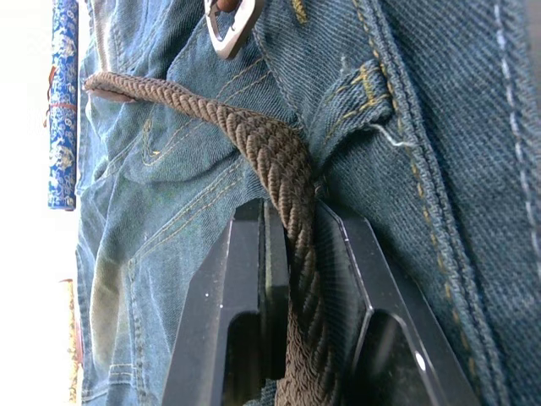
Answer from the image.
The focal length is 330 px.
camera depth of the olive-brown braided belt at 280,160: 3 inches.
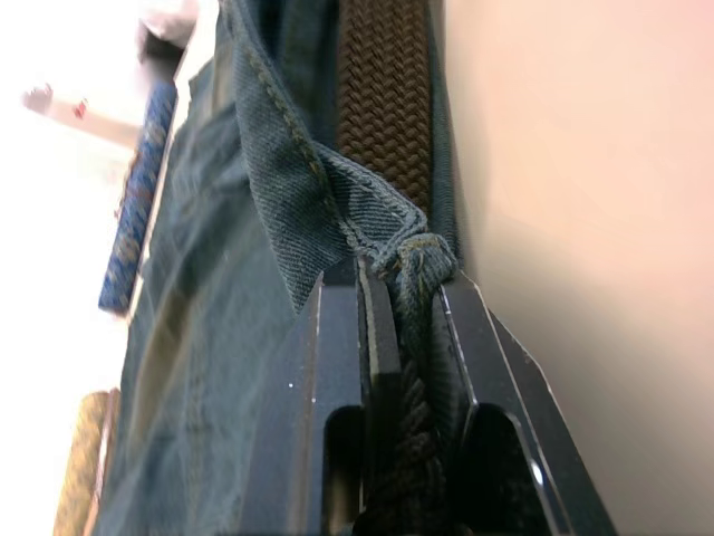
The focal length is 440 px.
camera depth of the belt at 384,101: 5 inches.
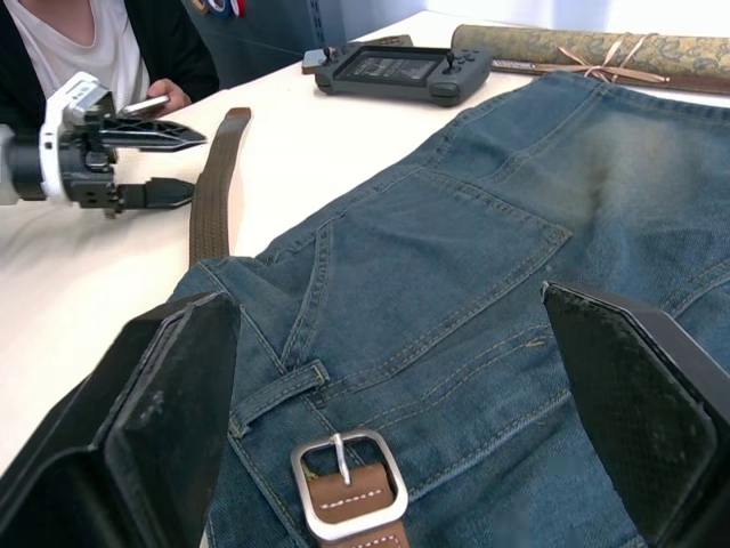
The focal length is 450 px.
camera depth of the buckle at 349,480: 7 inches.
